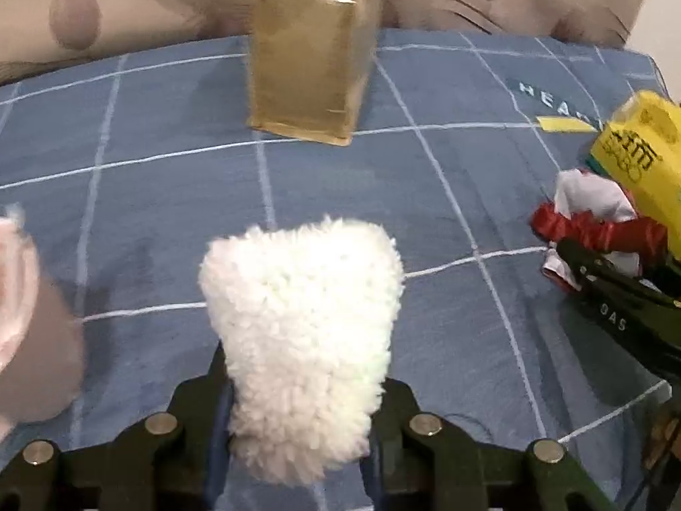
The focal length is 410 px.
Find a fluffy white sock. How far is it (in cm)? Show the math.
Location: (304, 303)
Endpoints: (226, 366), (390, 333)
Apparent size = √((390 − 226)² + (366 − 333)²) = 167 px
True size ≈ 3.9 cm
Depth = focal length × true size / apparent size = 410 × 3.9 / 167 = 9.6 cm
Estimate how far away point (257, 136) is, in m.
0.30
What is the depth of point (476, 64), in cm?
37.3
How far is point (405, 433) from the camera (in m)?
0.07
